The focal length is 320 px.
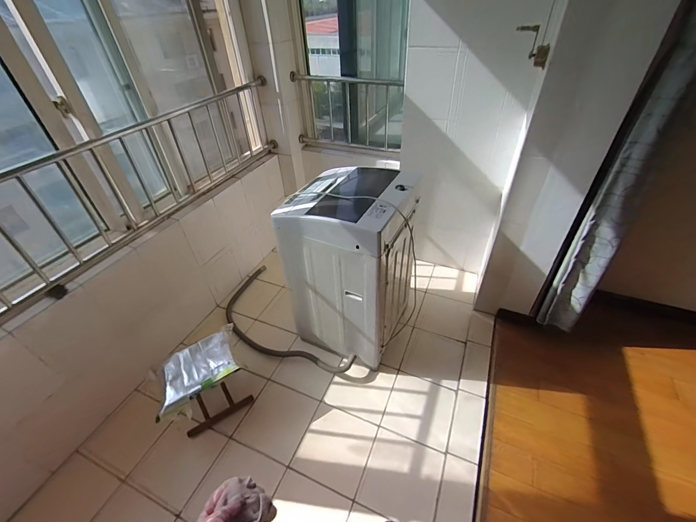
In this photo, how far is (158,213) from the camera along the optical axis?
1595mm

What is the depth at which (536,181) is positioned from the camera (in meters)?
1.359

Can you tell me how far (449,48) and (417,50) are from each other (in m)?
0.154

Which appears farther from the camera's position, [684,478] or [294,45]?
[294,45]

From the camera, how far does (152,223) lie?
62.28 inches

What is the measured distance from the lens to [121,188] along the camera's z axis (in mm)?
1431

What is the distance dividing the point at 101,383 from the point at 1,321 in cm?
52.6

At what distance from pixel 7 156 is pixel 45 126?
0.156 meters

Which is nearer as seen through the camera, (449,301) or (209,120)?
(209,120)

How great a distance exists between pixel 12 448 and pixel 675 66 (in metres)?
2.689

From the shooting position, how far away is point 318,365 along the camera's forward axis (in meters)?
1.652

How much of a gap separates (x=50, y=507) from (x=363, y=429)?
1266 millimetres

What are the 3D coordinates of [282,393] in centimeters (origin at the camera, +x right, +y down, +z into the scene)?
(-32.3, 65.6, 160.2)

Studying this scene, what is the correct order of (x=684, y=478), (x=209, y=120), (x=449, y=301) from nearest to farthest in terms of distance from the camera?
(x=684, y=478) → (x=209, y=120) → (x=449, y=301)

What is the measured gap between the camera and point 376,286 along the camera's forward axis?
130.1cm

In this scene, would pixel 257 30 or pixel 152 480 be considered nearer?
pixel 152 480

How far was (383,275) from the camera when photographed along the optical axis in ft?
4.179

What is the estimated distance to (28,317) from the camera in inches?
47.50

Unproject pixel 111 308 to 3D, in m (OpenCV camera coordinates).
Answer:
(-1.073, 0.216, 1.484)

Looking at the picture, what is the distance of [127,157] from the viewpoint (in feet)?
4.644

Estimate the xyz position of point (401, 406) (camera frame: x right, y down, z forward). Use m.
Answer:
(0.258, 0.695, 1.528)

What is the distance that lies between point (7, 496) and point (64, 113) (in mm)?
1464

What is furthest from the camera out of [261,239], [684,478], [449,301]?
[261,239]
